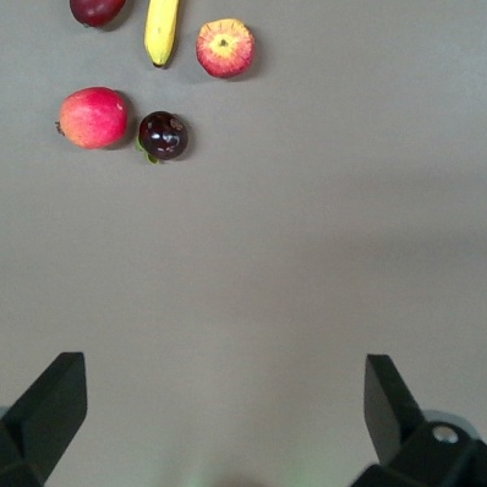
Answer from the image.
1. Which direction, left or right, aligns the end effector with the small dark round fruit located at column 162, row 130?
left
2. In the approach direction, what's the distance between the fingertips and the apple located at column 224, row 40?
39.6 cm
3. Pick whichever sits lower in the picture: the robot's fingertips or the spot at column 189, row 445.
the spot at column 189, row 445
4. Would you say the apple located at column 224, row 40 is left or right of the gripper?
left
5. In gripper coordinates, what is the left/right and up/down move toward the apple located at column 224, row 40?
2.5 cm to the left, 21.0 cm up
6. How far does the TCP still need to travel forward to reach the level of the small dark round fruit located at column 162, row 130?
41.8 cm
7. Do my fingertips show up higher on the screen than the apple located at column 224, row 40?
no
